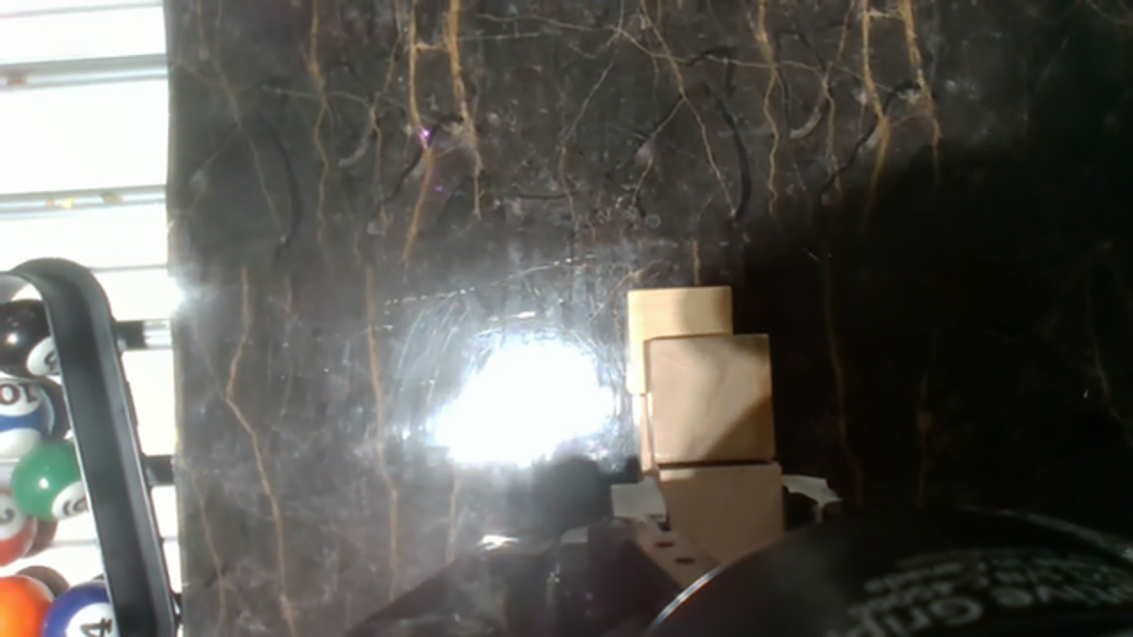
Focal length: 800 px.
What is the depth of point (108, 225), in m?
0.27
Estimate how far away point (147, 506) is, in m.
0.26
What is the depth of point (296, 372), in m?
0.26
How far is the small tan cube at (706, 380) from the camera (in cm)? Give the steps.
Actual size ≈ 3.0 cm
Endpoints: (704, 336), (710, 462)
Size in pixels = √((710 − 704)² + (462 − 336)²) = 126 px
Depth = focal length × actual size / size in pixels = 800 × 3.0 / 126 = 19.0 cm
